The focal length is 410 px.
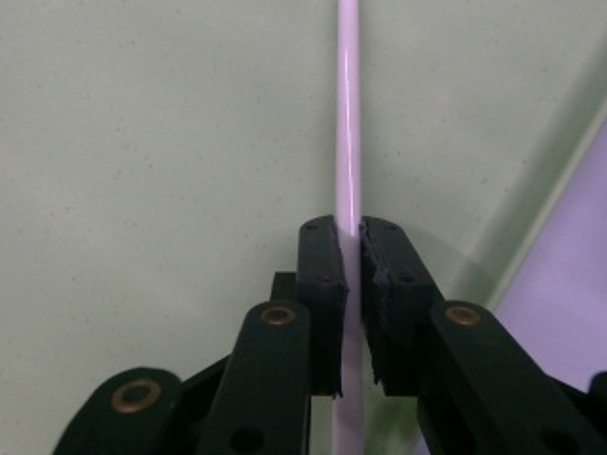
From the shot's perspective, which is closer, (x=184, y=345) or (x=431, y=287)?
(x=431, y=287)

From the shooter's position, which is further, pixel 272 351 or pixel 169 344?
pixel 169 344

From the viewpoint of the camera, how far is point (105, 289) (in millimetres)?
118

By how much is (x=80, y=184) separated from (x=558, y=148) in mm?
135

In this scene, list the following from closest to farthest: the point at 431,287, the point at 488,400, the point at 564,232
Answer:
the point at 488,400, the point at 431,287, the point at 564,232

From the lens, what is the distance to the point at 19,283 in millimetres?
121

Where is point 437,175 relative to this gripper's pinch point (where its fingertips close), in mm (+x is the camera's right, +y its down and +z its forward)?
(26, -21, 1)

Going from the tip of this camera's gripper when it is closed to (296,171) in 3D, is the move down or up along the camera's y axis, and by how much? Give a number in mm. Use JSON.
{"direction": "up", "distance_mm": 22}

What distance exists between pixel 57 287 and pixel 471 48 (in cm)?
13.7

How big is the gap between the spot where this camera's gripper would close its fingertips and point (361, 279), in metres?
0.023

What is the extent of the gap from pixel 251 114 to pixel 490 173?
0.069m

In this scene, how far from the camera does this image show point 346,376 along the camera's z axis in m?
0.089

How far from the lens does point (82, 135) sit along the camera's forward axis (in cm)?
12.4

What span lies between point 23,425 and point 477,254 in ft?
0.439

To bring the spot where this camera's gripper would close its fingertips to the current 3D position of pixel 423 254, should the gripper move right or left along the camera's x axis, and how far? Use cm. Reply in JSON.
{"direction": "right", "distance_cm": 2.1}

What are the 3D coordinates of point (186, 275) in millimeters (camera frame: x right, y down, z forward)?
(-33, 14, 117)

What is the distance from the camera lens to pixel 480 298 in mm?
104

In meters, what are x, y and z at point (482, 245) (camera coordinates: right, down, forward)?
(0.048, 0.005, 0.109)

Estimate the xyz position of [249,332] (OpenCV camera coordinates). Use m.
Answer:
(-0.009, 0.017, 0.066)

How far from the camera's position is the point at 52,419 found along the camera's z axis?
11.6cm

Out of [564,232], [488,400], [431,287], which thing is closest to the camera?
[488,400]

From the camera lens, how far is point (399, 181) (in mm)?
114

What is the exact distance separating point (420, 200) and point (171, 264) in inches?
2.83

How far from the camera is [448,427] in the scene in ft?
0.210

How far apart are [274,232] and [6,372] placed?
0.086m

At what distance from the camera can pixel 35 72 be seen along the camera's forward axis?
0.127 meters
